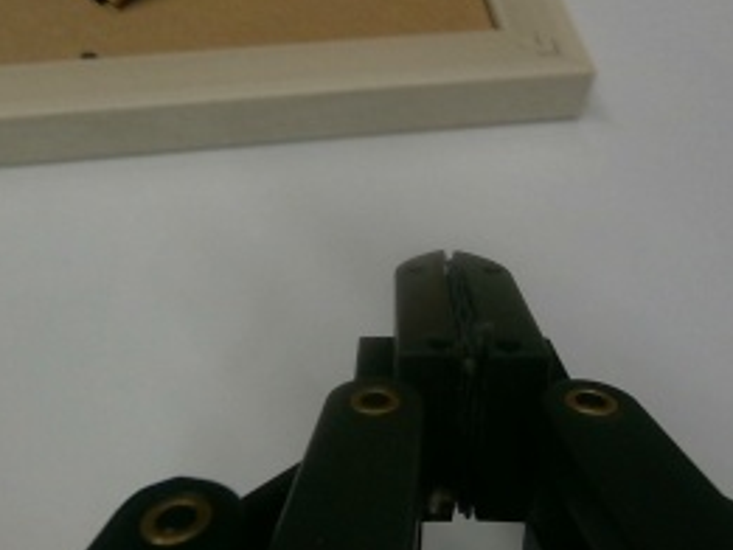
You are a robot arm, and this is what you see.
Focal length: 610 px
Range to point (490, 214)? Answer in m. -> Maybe 0.174 metres.
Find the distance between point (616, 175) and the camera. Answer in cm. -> 18.2 centimetres or so.
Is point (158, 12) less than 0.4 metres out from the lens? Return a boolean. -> True
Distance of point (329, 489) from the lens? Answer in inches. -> The camera is 2.3 inches from point (329, 489).
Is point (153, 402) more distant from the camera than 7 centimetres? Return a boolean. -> True
